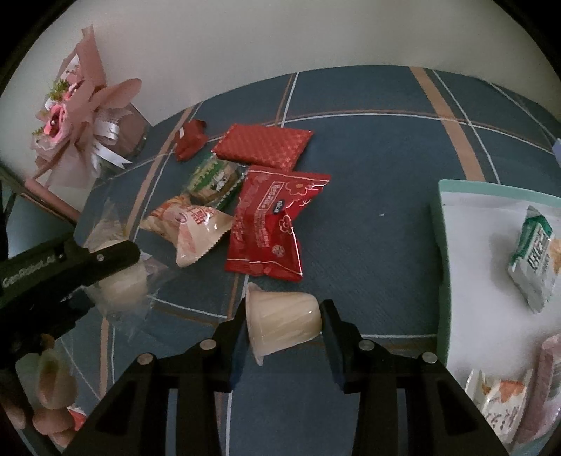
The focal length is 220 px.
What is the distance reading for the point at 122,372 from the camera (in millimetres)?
180

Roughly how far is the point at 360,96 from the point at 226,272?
10.18 inches

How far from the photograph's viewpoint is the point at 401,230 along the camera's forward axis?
0.476 ft

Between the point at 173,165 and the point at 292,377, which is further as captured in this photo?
the point at 173,165

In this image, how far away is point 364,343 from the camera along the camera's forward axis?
7.4 centimetres

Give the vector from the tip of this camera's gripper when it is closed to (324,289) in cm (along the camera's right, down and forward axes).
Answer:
(2.8, -0.6, 2.0)

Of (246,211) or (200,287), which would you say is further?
(200,287)

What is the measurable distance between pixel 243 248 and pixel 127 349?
207 millimetres

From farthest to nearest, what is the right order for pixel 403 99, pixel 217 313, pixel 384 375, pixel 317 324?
1. pixel 403 99
2. pixel 217 313
3. pixel 317 324
4. pixel 384 375

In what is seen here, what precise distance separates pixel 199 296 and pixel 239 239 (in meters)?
0.069

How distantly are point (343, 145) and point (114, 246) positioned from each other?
0.705ft

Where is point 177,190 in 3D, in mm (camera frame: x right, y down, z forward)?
(-140, -72, 250)

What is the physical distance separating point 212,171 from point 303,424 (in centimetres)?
24.5

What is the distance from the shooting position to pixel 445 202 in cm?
13.1

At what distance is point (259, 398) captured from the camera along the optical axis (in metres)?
0.132

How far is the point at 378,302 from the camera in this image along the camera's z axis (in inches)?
5.26

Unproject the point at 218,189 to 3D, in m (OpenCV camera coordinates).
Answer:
(-0.063, -0.054, 0.194)

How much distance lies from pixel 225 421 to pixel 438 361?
167 millimetres

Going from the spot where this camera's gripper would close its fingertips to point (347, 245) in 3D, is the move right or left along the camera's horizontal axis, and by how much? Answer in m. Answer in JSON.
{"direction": "right", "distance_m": 0.046}

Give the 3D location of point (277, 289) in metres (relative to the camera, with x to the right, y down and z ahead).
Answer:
(-0.005, 0.033, 0.161)

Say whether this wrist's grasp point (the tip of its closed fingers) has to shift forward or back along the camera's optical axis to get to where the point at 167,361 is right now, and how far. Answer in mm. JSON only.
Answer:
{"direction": "back", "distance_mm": 63}

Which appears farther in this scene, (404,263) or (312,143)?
(312,143)

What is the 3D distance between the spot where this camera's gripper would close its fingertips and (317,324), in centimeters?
2.9

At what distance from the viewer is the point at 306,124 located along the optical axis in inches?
8.54

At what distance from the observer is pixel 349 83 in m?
0.228

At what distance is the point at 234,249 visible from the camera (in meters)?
0.170

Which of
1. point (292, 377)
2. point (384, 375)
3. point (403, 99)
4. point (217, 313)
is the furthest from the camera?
point (403, 99)
